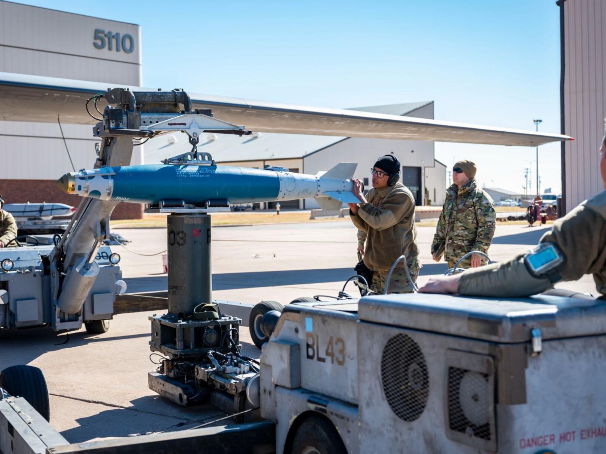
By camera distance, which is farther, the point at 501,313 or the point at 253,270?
the point at 253,270

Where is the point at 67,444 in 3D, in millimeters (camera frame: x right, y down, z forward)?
(-1175, 1084, 3520)

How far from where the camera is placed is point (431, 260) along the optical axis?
736 inches

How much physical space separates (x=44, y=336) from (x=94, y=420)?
4052 mm

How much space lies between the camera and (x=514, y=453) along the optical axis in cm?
234

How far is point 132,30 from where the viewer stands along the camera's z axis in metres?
43.0

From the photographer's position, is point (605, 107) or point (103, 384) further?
point (605, 107)

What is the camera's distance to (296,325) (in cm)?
362

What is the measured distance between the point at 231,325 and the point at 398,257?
166cm

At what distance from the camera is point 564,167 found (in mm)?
29251

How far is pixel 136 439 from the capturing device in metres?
3.46

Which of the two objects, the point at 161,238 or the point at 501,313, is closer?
the point at 501,313

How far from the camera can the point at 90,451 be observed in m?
3.28

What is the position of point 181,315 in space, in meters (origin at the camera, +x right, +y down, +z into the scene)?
(-1.02, 0.74, 5.96)

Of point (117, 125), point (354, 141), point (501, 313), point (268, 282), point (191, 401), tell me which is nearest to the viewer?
point (501, 313)

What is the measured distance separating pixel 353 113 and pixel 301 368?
15.2m

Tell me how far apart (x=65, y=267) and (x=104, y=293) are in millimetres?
692

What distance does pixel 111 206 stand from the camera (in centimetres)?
784

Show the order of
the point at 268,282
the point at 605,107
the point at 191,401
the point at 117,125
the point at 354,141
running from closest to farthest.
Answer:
1. the point at 191,401
2. the point at 117,125
3. the point at 268,282
4. the point at 605,107
5. the point at 354,141

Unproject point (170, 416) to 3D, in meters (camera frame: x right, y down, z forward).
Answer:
(-1.05, 1.51, 5.62)

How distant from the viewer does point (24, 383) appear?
4.88m

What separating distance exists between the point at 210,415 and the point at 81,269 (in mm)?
2887

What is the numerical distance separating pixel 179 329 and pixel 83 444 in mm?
2391
